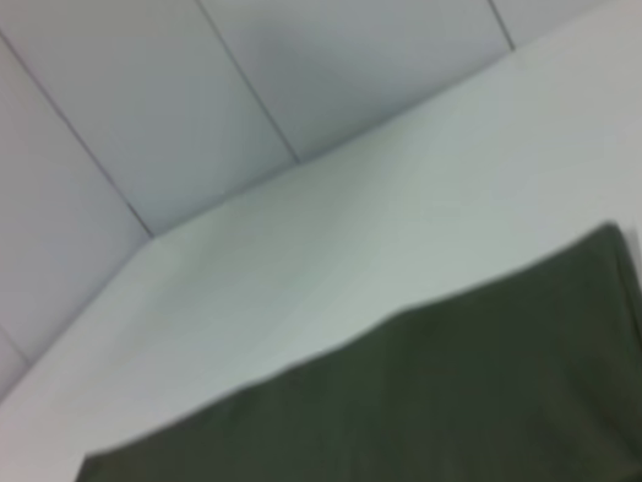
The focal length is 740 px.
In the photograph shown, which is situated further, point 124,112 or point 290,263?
point 124,112

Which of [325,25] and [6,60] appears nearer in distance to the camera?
[325,25]

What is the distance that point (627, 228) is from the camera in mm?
527

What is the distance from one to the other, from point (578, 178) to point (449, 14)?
0.51 m

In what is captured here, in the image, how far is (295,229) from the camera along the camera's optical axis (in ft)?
3.19

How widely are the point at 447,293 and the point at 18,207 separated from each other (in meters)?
0.91

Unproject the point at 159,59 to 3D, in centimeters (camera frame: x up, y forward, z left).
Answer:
(30.4, 125.1, 27.0)

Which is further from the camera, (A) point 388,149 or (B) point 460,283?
(A) point 388,149

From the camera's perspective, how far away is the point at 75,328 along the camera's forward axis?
1.23 metres

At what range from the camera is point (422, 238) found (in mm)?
712

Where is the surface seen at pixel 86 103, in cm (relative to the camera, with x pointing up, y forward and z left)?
(24.9, 135.6, 42.6)

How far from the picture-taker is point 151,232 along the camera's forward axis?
1.47 meters

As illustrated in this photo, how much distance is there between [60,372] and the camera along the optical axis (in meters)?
1.05

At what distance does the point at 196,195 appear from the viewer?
137.9 cm

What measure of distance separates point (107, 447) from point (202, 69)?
0.70 metres

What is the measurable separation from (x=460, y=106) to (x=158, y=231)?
69.7 cm

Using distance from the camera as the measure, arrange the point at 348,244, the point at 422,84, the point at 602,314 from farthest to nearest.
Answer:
1. the point at 422,84
2. the point at 348,244
3. the point at 602,314

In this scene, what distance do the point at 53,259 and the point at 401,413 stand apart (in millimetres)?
950

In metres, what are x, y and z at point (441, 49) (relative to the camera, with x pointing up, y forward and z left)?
(0.277, 1.088, -0.174)

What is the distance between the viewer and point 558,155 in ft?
2.28

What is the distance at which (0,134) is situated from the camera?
127.6cm

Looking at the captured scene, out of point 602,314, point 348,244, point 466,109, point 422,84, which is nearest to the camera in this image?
point 602,314

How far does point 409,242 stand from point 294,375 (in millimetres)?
185
